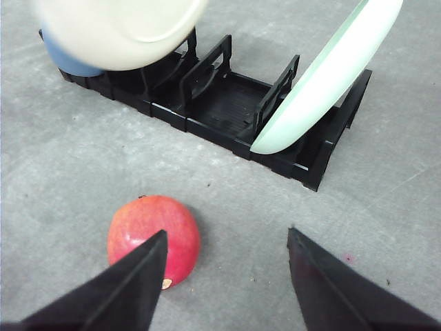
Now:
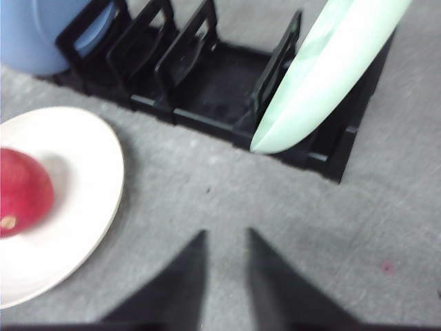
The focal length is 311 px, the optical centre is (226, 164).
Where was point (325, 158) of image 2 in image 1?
[307, 168]
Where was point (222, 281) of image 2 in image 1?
[213, 256]
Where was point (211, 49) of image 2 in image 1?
[223, 77]
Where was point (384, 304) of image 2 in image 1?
hidden
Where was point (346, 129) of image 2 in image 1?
[325, 141]
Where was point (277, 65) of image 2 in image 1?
[276, 93]
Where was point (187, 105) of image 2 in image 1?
[197, 116]
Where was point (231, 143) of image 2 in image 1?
[231, 151]
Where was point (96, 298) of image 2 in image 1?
[102, 261]
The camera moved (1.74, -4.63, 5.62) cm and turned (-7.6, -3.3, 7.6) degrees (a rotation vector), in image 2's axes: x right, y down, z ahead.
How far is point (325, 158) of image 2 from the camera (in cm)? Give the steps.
Same point in image 1: (307, 168)
Lens distortion: small
With the camera's turn undone = (307, 168) rotated by (7.6, 3.3, -7.6) degrees = (324, 114)
Shift in y = 114 - 158 = -44 px
Pixels from centre = 114 - 164 = -50 px
Depth = (focal length × move down - pixels from centre × move ahead) / shift = (311 × (-4.63) - (-50) × 5.62) / (-44) = (-1439.93 - (-281)) / (-44) = -1158.93 / (-44) = 26.3 cm
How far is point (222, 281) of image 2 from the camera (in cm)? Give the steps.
Same point in image 1: (213, 256)
Lens distortion: small
With the camera's turn undone = (213, 256) rotated by (7.6, 3.3, -7.6) degrees = (240, 212)
Shift in y = 212 - 281 = -69 px
Pixels from centre = 212 - 164 = 48 px
Depth = (focal length × move down - pixels from centre × move ahead) / shift = (311 × (-4.63) - 48 × 5.62) / (-69) = (-1439.93 - 269.76) / (-69) = -1709.69 / (-69) = 24.8 cm
